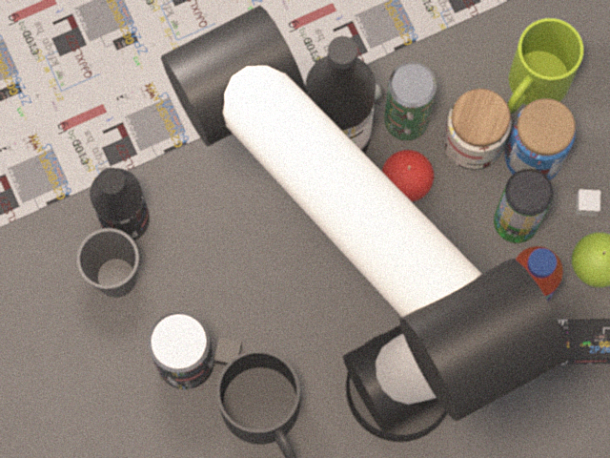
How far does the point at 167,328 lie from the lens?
1979 mm

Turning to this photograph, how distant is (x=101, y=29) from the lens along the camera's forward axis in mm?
3195

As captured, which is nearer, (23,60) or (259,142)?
(259,142)

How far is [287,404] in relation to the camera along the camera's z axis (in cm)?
207.8

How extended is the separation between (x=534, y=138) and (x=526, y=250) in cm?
12.3

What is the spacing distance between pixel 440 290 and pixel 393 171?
654 millimetres

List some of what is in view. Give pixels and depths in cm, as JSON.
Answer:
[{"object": "jar", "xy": [477, 129], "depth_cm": 205.6}, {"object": "can", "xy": [523, 205], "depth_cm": 200.0}]

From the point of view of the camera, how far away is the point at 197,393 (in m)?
2.085

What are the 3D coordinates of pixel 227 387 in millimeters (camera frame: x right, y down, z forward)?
(-88, 179, 2081)

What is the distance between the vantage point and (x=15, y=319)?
2.106 m

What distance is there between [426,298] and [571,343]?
25.38 inches

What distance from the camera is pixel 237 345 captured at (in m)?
2.072

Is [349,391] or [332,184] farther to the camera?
[349,391]

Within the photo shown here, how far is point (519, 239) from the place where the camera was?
2.103 metres

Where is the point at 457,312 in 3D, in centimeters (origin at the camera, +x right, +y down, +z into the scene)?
(11.8, 6.4, 142.4)

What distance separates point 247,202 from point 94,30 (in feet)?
3.739

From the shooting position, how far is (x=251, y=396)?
6.825ft

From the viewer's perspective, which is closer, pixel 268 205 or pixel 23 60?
pixel 268 205
